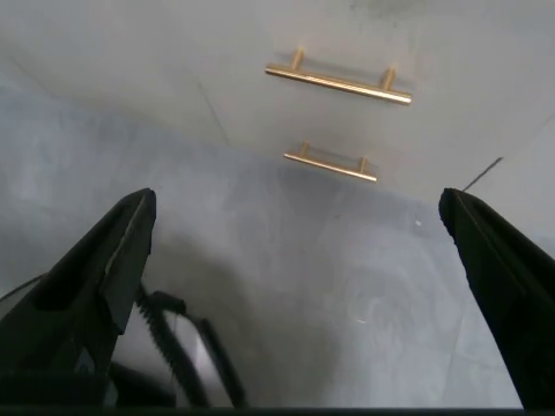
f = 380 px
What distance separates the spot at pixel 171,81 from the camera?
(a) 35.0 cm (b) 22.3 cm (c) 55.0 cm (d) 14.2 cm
c
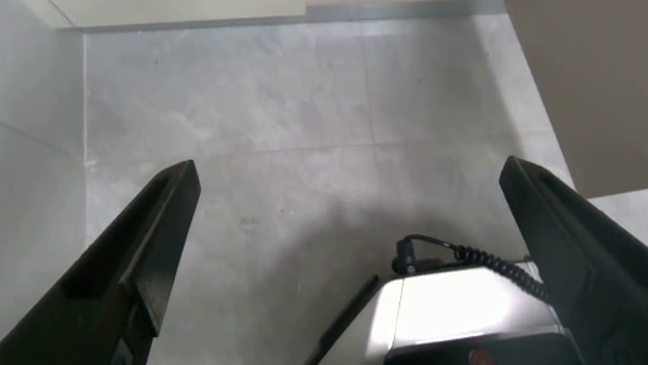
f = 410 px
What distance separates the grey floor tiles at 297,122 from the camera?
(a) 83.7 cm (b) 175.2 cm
a
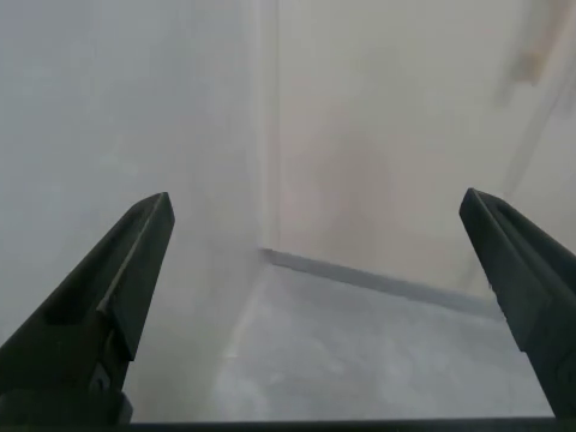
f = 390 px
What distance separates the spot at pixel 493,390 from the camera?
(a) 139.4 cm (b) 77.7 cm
b
